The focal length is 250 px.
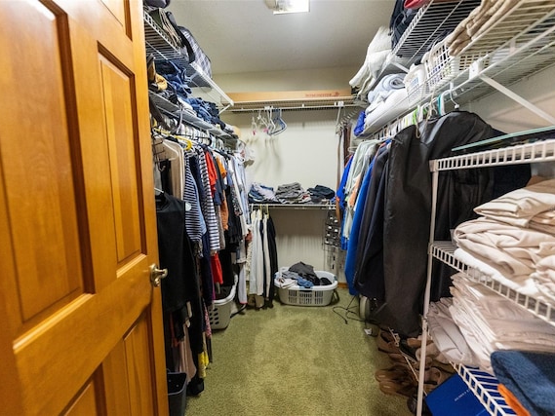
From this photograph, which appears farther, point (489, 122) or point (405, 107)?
point (405, 107)

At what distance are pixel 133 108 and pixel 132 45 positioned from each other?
0.19m

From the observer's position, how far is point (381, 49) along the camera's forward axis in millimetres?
1663

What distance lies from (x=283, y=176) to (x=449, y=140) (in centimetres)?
195

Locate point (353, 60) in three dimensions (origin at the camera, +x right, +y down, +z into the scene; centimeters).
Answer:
(75, -145, 248)

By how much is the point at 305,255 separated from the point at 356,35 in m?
2.15

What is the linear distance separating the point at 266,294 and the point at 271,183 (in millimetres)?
1219

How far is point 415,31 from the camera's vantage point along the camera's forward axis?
1.25 meters

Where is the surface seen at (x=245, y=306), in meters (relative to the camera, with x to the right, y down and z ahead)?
(-0.31, 0.95, 2.40)

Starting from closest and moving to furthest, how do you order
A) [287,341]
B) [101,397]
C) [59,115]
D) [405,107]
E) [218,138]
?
[59,115], [101,397], [405,107], [287,341], [218,138]

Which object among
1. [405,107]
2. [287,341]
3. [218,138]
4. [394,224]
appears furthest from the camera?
[218,138]

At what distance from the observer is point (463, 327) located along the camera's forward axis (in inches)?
31.8

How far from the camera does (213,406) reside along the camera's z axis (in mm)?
1364

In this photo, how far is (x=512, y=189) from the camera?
98 cm

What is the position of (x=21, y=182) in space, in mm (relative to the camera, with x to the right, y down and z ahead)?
(-423, -42, 402)

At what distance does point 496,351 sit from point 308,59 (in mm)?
2558

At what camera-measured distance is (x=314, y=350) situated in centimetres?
182

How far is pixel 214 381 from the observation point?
1.53 metres

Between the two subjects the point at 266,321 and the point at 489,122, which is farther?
the point at 266,321

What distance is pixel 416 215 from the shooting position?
103cm

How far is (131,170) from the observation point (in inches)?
29.5

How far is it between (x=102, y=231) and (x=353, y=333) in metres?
1.99
